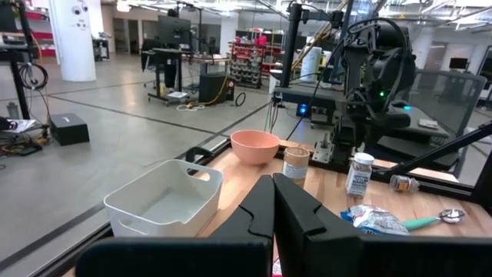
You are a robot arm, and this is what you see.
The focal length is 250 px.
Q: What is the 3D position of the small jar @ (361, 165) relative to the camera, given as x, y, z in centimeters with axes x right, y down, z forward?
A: 27.2, 6.0, 59.6
